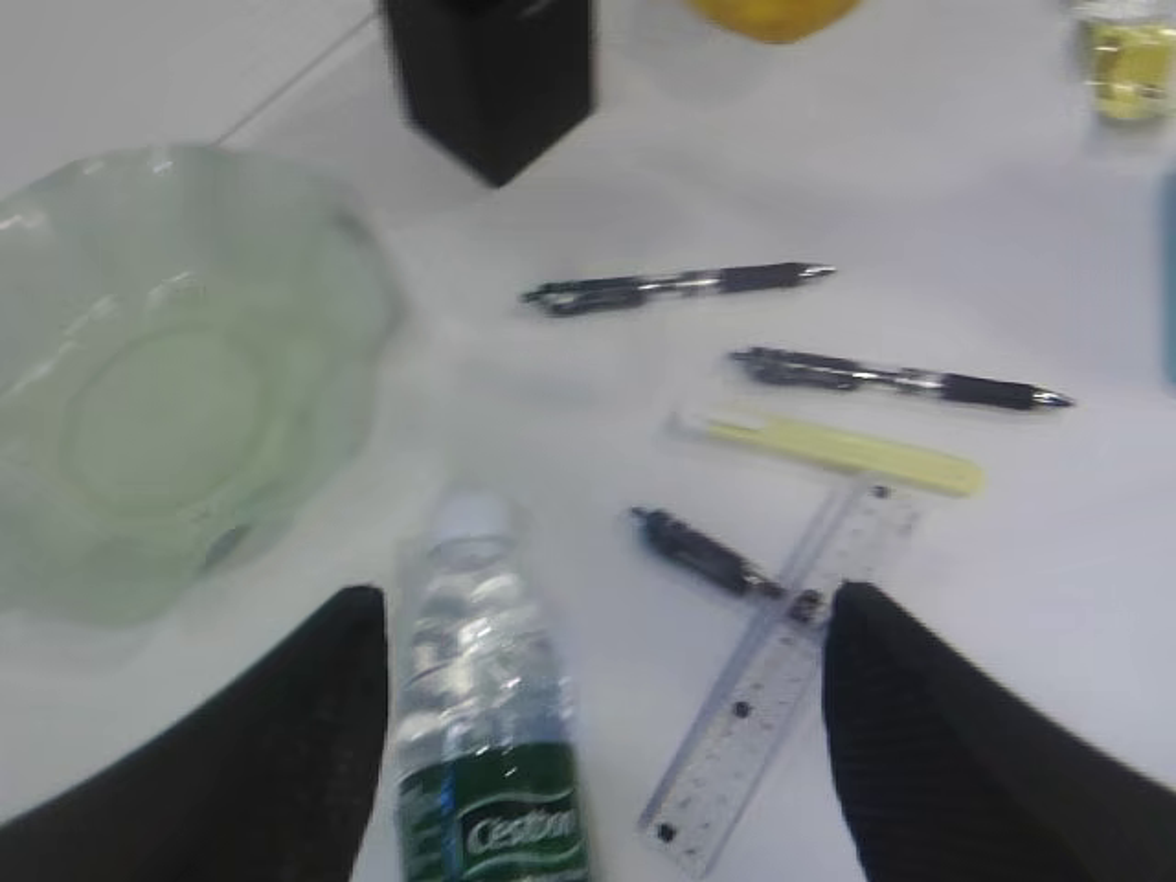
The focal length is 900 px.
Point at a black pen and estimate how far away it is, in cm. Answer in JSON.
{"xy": [594, 294], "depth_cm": 42.3}
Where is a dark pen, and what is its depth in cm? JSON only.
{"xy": [768, 366], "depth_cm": 40.1}
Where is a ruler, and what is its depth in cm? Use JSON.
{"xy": [748, 715], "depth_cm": 34.2}
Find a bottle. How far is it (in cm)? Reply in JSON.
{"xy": [487, 807], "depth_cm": 28.0}
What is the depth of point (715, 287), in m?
0.426
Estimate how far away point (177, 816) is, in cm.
6.9
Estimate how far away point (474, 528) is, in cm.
33.7
